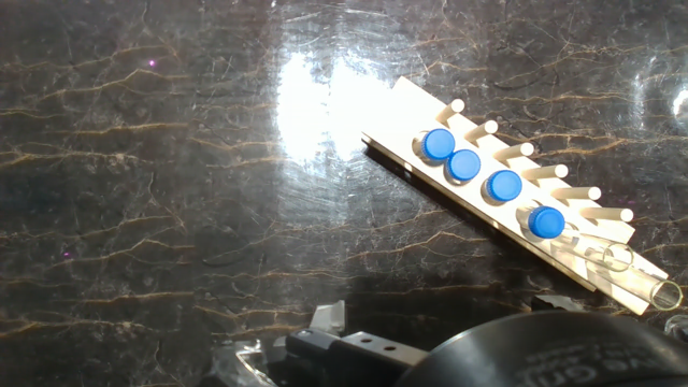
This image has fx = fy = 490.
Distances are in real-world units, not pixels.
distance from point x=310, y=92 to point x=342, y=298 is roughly 7.1 in
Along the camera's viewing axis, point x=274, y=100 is 16.6 in out.
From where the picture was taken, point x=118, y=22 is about 16.5 in away.
